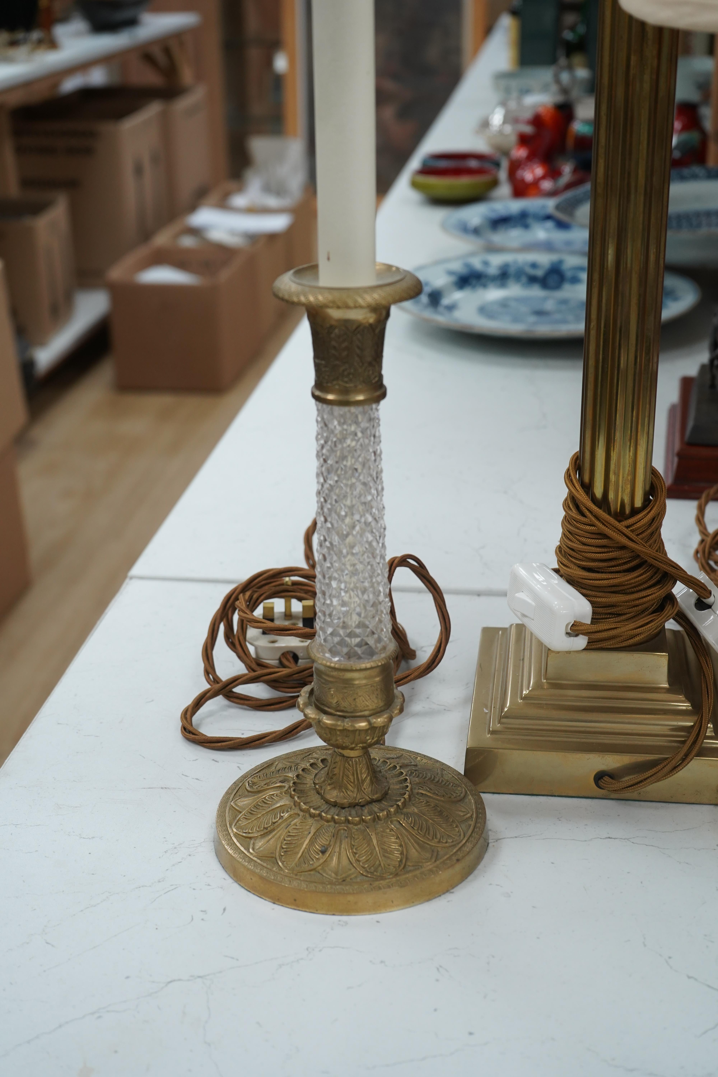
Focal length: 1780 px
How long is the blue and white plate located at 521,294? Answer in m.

0.236 m.

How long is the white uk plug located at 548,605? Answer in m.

0.051 m.

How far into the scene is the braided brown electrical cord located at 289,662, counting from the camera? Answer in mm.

929 mm.

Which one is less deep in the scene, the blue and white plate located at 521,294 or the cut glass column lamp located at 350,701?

The cut glass column lamp.

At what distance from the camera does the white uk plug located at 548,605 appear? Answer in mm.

843 mm.

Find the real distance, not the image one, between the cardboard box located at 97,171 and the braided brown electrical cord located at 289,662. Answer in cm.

220.0 cm.

